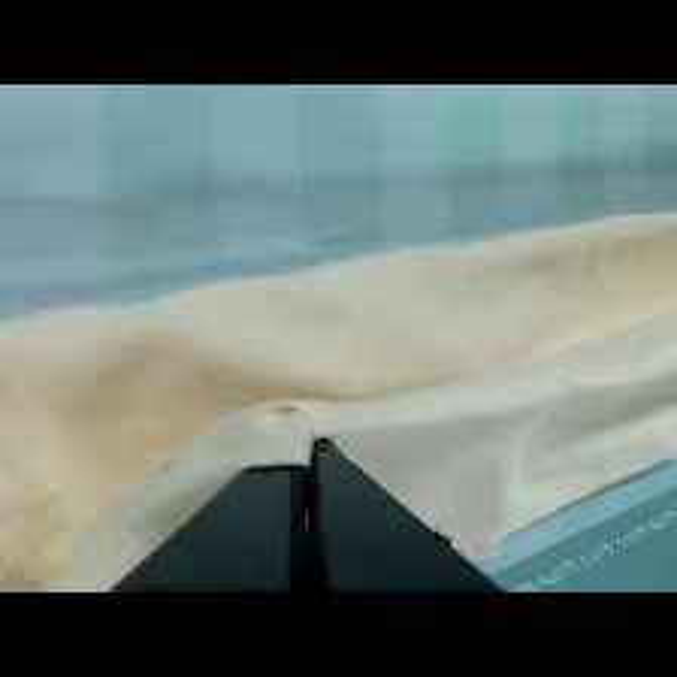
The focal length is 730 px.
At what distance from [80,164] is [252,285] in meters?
0.077

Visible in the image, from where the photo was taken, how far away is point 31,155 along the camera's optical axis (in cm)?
23.5

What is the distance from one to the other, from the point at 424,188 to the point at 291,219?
7.2 centimetres

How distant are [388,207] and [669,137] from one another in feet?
0.702

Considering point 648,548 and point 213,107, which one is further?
point 648,548

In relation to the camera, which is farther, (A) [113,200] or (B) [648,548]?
(B) [648,548]

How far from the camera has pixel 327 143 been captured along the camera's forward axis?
0.972 ft

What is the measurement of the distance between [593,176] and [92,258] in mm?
274

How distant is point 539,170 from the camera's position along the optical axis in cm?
36.7

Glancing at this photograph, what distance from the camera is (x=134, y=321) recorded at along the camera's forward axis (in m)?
0.256

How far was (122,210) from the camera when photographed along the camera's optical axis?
25.2 cm

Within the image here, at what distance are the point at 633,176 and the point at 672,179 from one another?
38 mm

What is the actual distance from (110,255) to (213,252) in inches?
1.54

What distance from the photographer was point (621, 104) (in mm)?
396

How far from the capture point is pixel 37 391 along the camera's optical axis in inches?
9.53

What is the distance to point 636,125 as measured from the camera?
1.330ft

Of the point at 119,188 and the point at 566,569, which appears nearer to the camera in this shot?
the point at 119,188

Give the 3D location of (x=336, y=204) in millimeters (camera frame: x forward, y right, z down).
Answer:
(301, 9, -61)

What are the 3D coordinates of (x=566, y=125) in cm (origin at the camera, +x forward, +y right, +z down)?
(37.4, 13.0, -11.6)

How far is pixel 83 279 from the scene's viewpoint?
24.7 cm

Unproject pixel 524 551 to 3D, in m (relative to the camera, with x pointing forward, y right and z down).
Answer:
(0.390, 0.112, 0.109)
